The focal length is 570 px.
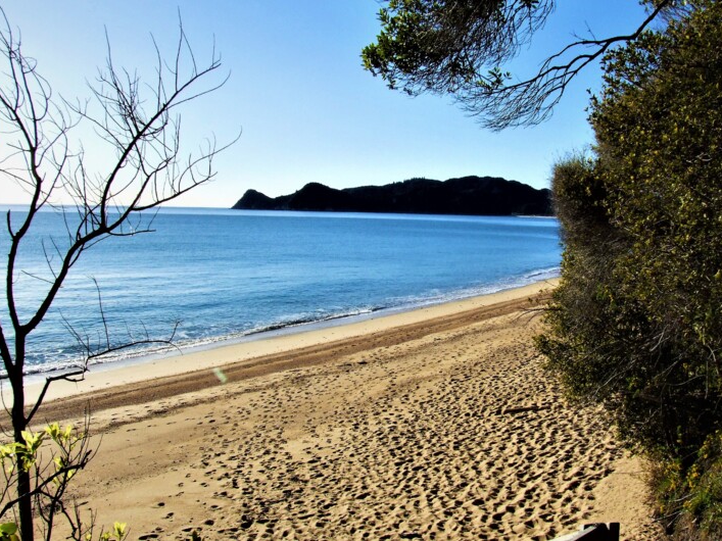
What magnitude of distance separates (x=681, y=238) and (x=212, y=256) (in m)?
55.7

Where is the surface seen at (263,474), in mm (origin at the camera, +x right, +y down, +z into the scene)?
(-1443, 3047, 8575)

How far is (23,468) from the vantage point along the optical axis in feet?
6.94

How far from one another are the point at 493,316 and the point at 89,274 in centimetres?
3114

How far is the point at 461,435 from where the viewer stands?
928 cm

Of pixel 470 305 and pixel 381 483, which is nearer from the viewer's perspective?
pixel 381 483

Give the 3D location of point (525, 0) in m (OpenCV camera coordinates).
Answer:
(1.76, -2.88, 6.00)

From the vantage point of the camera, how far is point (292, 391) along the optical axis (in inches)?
528

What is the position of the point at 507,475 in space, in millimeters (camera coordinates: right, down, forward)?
(1963, 2750, 7549)

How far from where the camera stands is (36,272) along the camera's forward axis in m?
45.0

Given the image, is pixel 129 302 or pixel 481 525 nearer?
pixel 481 525

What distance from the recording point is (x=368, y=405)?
458 inches

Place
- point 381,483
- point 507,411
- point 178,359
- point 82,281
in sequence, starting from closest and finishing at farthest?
point 381,483, point 507,411, point 178,359, point 82,281

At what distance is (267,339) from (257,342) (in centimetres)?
66

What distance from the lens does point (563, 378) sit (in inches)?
286

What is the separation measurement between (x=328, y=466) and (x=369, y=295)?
24703mm

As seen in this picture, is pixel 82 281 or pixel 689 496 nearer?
pixel 689 496

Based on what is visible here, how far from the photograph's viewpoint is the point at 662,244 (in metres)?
4.09

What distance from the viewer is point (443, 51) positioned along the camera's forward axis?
625 centimetres

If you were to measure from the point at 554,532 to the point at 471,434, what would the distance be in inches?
133

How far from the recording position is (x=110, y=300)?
3071cm

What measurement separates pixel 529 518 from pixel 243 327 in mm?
19158

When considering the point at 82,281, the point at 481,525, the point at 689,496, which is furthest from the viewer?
the point at 82,281
